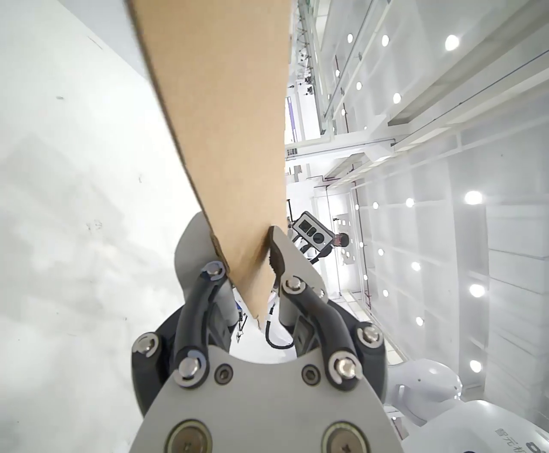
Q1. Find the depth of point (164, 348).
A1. The depth is 0.071 metres.

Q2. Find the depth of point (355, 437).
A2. The depth is 0.049 metres.

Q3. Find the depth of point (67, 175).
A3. The depth is 0.236 metres.

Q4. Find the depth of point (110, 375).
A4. The depth is 0.248 metres.

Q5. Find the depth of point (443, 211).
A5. The depth is 4.606 metres.

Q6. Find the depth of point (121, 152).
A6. The depth is 0.333 metres.

